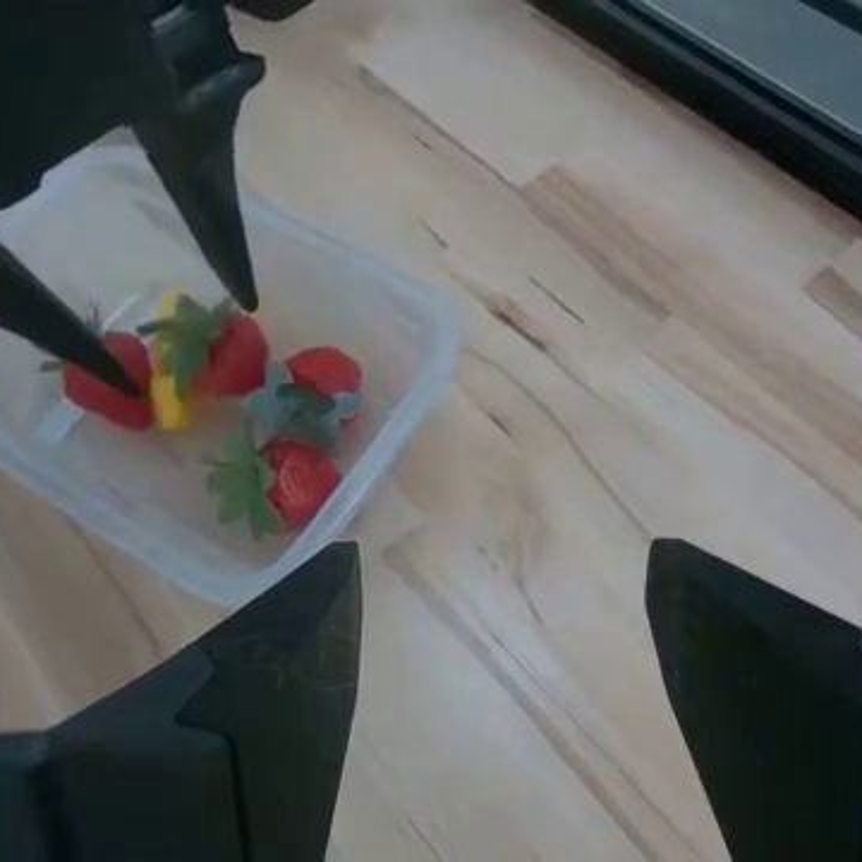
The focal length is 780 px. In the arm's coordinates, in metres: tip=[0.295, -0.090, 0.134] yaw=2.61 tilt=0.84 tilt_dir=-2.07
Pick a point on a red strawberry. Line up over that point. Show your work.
Red strawberry: pixel (130, 415)
Where the gripper would land: (481, 720)
Offset right in the picture ≈ -0.127 m
Offset up in the picture ≈ 0.104 m
Picture right, in the arm's axes = (cos(yaw), sin(yaw)) = (cos(2.61), sin(2.61)) = (-0.862, 0.507)
Picture up, in the arm's axes = (-sin(yaw), cos(yaw)) = (-0.507, -0.862)
Move = offset right × picture right + offset up × picture up = -0.127 × (-0.862, 0.507) + 0.104 × (-0.507, -0.862) = (0.057, -0.154) m
New position = tip + move = (0.295, -0.090) + (0.057, -0.154) = (0.352, -0.244) m
Distance to move = √(0.057² + (-0.154)²) = 0.164 m
Lined up before moving (within 0.02 m)? 0.164 ≥ 0.02, so no
